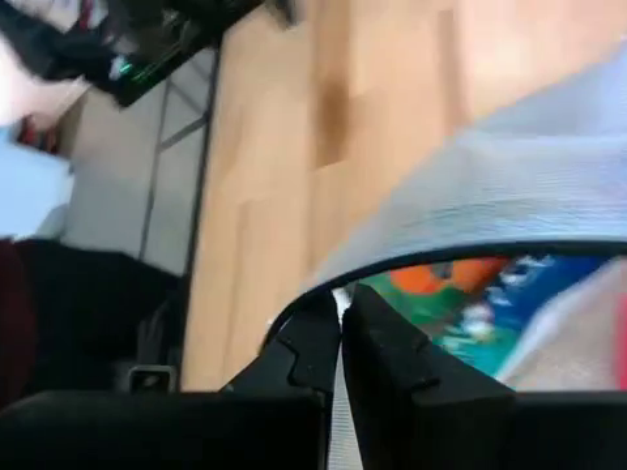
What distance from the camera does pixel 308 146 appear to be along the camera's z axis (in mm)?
378

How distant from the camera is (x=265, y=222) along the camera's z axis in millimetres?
390

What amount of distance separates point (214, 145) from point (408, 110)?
253 millimetres

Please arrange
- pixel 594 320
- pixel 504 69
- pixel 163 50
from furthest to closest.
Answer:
pixel 163 50, pixel 504 69, pixel 594 320

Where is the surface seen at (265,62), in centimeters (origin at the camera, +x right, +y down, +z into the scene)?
(-5.1, -18.6, 45.5)

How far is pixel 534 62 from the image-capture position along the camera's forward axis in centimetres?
25.4

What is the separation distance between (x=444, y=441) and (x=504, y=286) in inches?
7.24

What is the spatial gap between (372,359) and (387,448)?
0.045ft

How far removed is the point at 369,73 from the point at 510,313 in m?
0.223

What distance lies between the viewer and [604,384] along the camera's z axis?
19.4 cm

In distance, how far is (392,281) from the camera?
0.255 metres

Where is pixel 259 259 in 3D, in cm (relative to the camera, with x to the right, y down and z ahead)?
(-4.9, 2.2, 38.2)

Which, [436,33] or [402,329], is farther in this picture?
[436,33]

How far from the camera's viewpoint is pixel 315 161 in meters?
0.365

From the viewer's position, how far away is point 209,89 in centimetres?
52.7

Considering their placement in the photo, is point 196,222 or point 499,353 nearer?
point 499,353

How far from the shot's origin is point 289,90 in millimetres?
416
